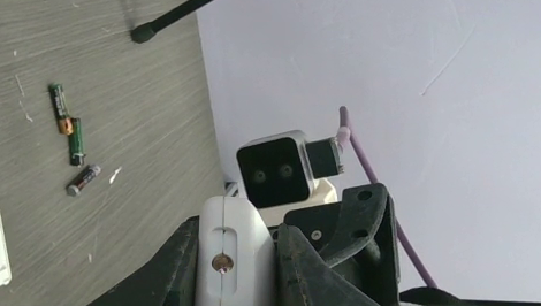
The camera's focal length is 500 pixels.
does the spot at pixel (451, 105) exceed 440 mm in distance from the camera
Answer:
yes
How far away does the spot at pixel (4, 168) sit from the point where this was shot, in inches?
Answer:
approx. 14.1 in
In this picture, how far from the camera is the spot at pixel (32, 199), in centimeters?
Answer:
approx. 38.7 cm
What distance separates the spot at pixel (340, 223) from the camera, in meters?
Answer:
approx. 0.236 m
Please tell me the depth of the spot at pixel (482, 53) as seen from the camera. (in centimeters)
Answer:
approx. 68.6 cm
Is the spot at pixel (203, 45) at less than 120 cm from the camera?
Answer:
yes
